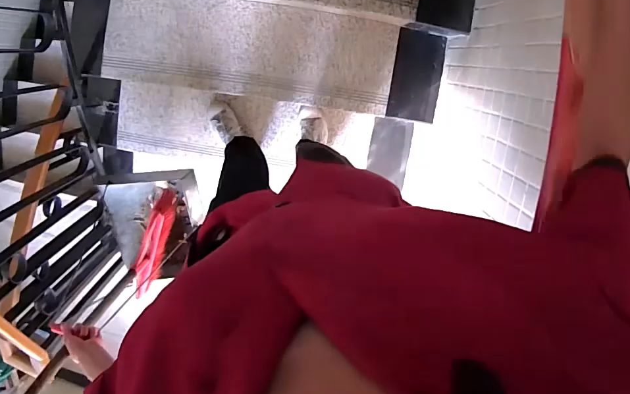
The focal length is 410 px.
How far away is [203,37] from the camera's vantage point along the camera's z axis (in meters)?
1.08

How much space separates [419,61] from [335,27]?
26.4 centimetres

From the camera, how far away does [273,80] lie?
44.11 inches

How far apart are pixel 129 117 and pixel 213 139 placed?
33.0cm

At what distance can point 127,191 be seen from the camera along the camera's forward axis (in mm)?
1108

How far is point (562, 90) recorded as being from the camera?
0.28 m

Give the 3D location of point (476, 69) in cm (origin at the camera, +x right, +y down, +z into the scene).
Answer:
(39.3, -30.4, 89.0)

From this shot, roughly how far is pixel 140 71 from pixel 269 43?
41.4 cm

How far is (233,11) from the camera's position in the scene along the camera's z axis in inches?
41.34

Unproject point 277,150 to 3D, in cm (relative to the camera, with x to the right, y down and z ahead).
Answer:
(-12.5, -15.2, 134.1)

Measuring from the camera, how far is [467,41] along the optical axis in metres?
0.95

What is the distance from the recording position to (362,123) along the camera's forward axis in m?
1.36

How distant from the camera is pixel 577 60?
26.5cm

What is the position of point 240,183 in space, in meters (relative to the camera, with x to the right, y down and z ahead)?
(-0.177, -0.029, 0.947)

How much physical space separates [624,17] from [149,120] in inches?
54.00

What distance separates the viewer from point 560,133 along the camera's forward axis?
0.29 metres

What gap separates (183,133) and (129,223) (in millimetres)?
364
